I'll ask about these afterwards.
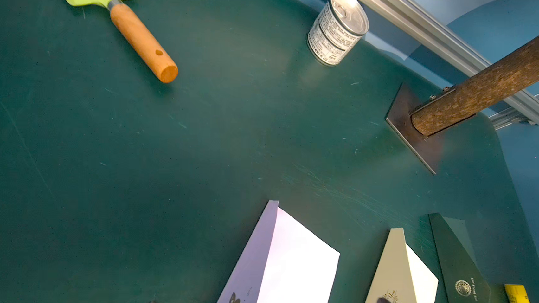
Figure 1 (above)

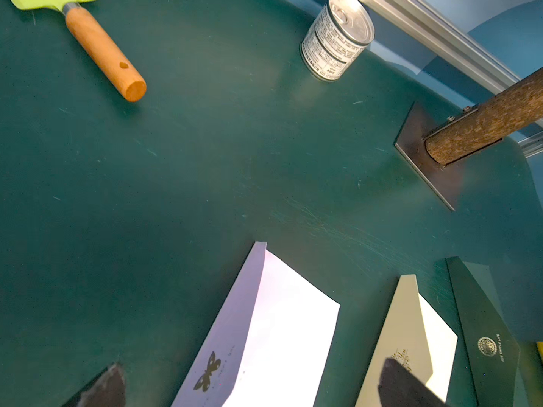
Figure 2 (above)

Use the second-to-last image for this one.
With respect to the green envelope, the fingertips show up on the left side of the frame.
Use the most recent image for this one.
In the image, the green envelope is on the right.
